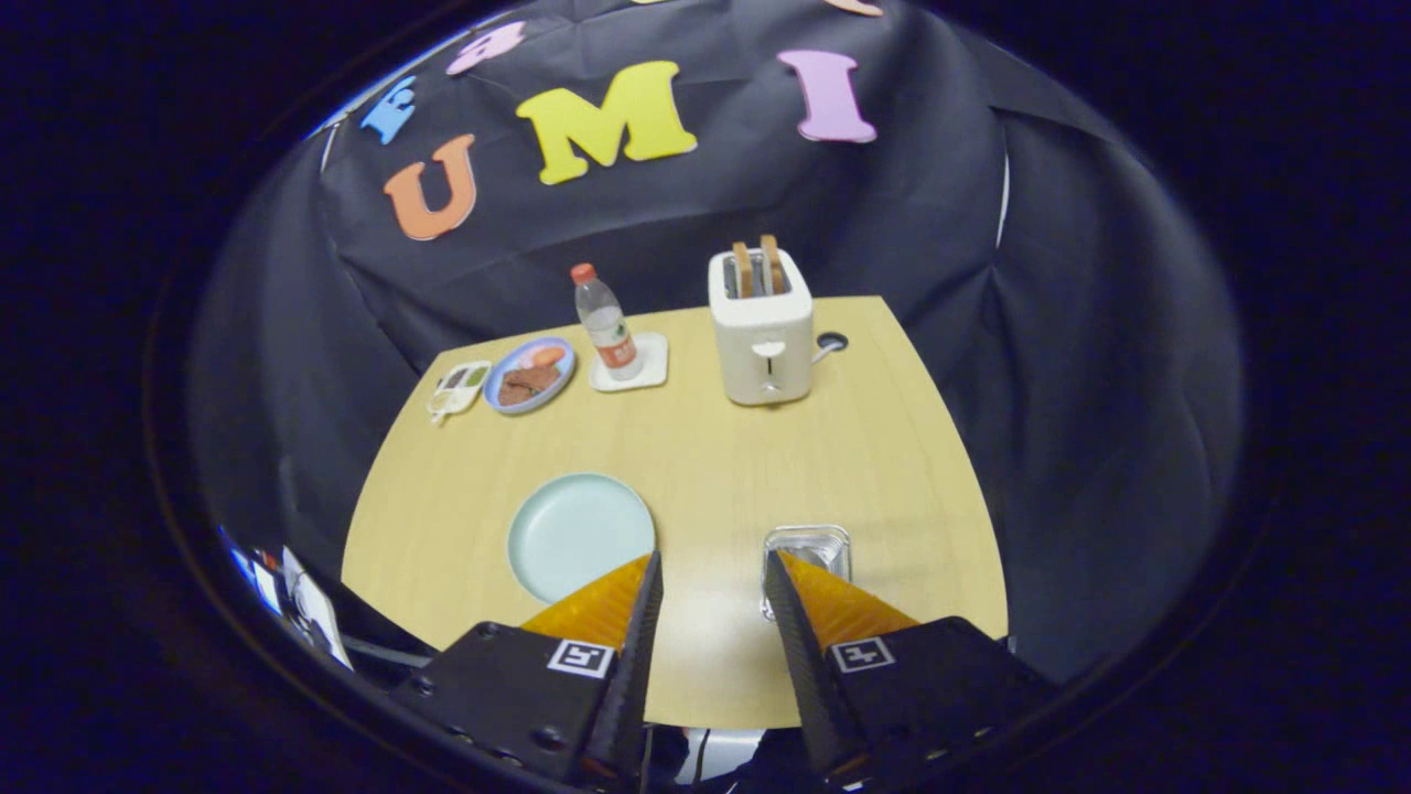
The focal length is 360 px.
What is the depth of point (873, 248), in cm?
67.7
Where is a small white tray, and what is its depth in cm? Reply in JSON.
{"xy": [460, 389], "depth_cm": 61.1}
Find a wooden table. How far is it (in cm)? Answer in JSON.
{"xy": [706, 441], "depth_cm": 48.0}
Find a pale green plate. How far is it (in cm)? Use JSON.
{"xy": [579, 533], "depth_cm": 39.8}
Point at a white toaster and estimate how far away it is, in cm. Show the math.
Location: (762, 331)
Edges: (714, 330), (812, 313)
Span in the image = sqrt((812 - 714)^2 + (330 - 313)^2) = 99 px
Actual span: about 11.5 cm
Distance from the camera = focal length * actual span / span in the image = 360 * 11.5 / 99 = 41.8 cm
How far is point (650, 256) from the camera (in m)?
0.71
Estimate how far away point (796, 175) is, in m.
0.56
